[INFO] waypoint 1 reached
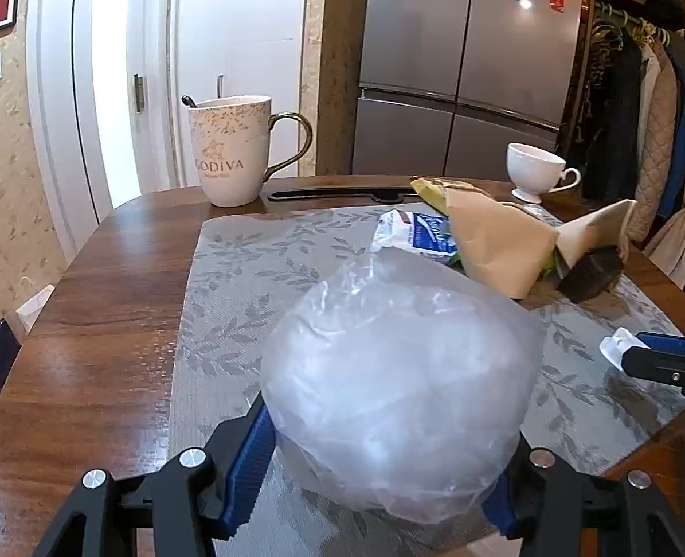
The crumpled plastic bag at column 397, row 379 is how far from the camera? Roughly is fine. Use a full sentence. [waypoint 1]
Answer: From where the picture was taken, the crumpled plastic bag at column 397, row 379 is about 74 mm away.
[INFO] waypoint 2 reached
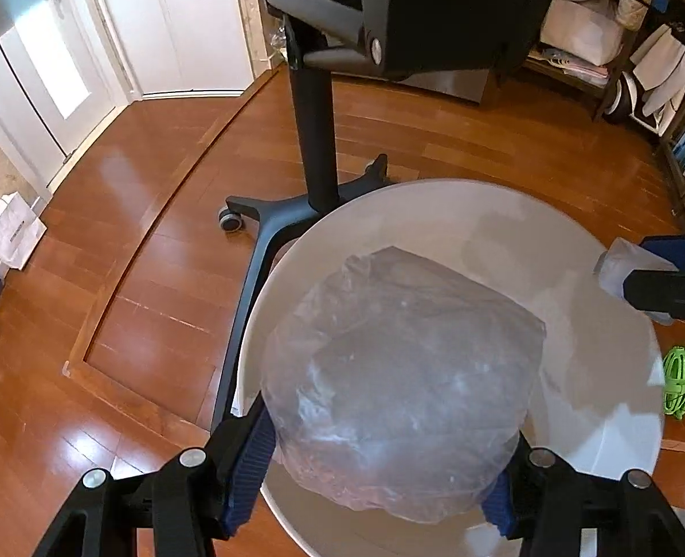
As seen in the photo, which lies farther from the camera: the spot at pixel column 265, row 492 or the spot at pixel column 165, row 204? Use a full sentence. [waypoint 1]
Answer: Between the spot at pixel column 265, row 492 and the spot at pixel column 165, row 204, the one lying at greater depth is the spot at pixel column 165, row 204.
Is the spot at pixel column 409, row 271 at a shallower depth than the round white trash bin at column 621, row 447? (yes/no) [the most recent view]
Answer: yes
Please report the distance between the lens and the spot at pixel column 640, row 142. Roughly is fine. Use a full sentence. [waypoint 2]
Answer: The distance between the camera and the spot at pixel column 640, row 142 comes out to 1142 mm.
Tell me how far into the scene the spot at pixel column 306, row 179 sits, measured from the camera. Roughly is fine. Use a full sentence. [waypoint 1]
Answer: By my estimate, the spot at pixel column 306, row 179 is 434 mm from the camera.
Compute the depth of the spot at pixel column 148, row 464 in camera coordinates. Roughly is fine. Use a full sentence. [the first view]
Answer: The z-distance from the camera to the spot at pixel column 148, row 464 is 136 mm.
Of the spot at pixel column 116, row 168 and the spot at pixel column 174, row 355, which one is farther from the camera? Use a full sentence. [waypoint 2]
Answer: Checking the spot at pixel column 174, row 355 against the spot at pixel column 116, row 168, the farther from the camera turns out to be the spot at pixel column 116, row 168.
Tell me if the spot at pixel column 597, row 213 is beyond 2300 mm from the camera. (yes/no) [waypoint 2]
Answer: no
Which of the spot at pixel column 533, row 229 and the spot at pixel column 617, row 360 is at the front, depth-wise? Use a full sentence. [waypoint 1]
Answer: Comparing the spot at pixel column 533, row 229 with the spot at pixel column 617, row 360, the nearer to the camera is the spot at pixel column 617, row 360.
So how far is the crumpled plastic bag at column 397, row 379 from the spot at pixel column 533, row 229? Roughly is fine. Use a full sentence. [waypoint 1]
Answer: Measured point to point, the crumpled plastic bag at column 397, row 379 and the spot at pixel column 533, row 229 are 218 mm apart.
